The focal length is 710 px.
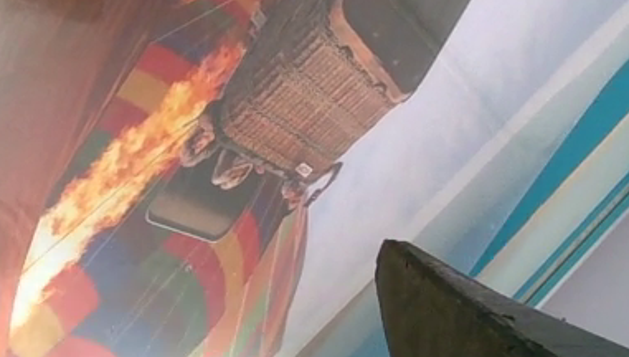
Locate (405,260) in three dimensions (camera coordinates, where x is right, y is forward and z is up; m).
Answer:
(0.016, 0.135, -0.015)

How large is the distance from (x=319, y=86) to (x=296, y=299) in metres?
0.115

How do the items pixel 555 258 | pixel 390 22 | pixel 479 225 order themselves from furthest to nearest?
pixel 555 258, pixel 479 225, pixel 390 22

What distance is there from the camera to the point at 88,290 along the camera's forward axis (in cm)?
17.7

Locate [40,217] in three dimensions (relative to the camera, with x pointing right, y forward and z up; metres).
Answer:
(-0.059, 0.146, -0.008)

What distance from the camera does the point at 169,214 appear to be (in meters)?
0.183

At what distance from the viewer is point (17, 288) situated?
154mm

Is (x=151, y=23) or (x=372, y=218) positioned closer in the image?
(x=151, y=23)

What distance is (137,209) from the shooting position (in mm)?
171

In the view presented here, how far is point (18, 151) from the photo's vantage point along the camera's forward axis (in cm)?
13.0

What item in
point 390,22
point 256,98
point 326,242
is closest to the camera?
point 256,98

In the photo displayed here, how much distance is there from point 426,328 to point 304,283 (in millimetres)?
163

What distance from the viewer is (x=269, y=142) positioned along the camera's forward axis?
0.653 ft

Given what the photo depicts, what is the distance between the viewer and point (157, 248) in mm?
190

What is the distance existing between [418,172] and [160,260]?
0.138 m

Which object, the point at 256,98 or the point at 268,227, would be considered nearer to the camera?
the point at 256,98

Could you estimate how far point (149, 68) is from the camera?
5.63 inches

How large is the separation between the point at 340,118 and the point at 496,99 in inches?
4.59

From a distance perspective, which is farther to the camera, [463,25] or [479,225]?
[479,225]

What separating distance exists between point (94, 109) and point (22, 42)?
2.6 cm

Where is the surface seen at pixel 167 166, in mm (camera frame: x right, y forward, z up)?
(-36, 170, 3)

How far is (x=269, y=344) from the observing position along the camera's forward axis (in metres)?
0.297

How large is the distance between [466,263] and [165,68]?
0.362 metres
